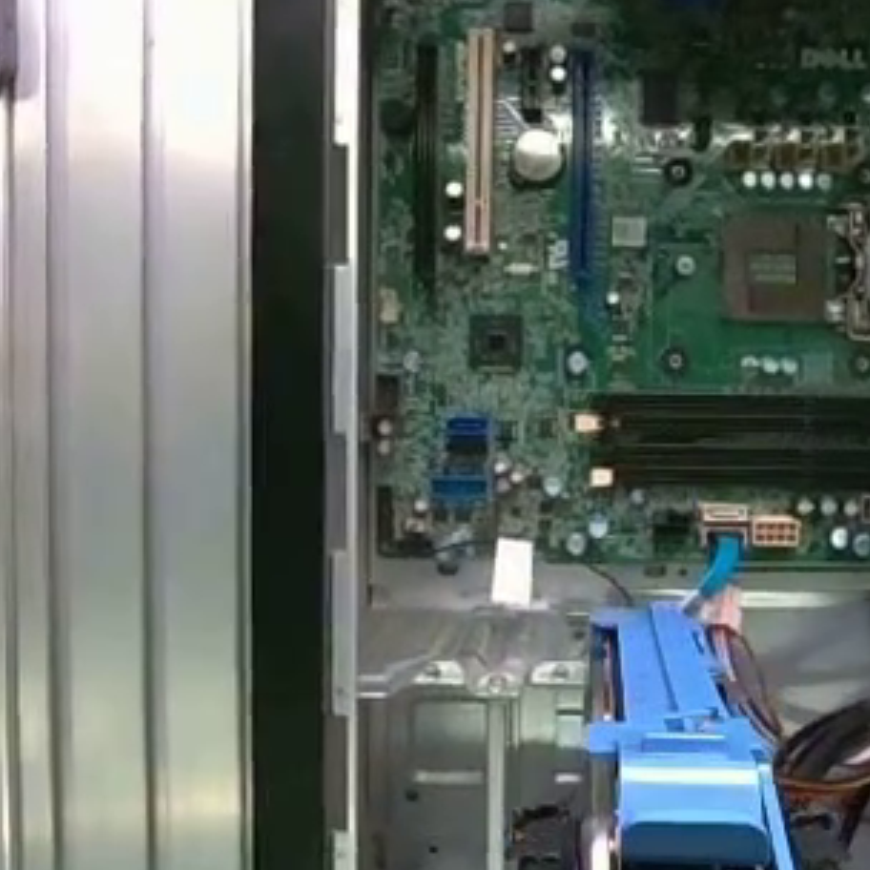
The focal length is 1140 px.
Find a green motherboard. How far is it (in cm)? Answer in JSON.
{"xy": [693, 284], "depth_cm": 44.9}
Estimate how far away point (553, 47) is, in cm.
43.8
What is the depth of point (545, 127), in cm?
44.3
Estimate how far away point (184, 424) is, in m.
0.47
